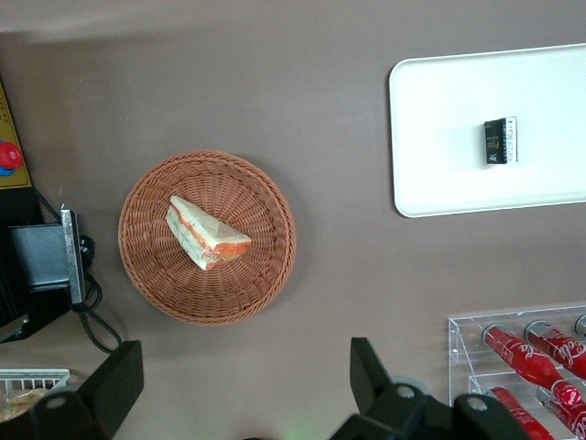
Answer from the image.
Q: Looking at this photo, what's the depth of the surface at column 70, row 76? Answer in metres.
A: 0.589 m
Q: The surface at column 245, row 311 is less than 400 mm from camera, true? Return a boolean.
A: false
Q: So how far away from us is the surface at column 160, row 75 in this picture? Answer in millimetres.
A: 590 mm
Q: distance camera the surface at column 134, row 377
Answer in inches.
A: 5.3 in
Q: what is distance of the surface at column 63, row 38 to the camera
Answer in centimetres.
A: 57.9 cm
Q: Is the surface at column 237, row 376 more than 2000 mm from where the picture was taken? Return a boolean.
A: false
